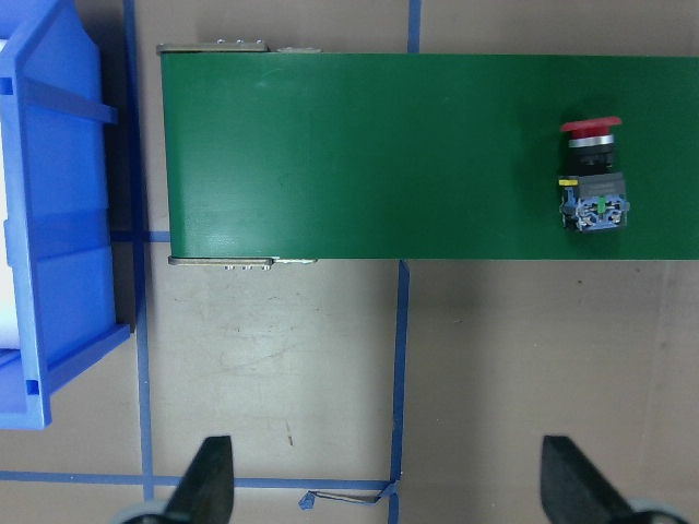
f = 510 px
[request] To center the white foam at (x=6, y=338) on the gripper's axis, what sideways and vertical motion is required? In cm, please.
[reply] left by 31.6 cm, down by 3.9 cm
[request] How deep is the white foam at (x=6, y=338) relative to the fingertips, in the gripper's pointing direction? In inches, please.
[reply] approximately 10.8 in
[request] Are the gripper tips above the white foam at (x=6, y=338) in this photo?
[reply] no
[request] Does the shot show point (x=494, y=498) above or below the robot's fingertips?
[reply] below
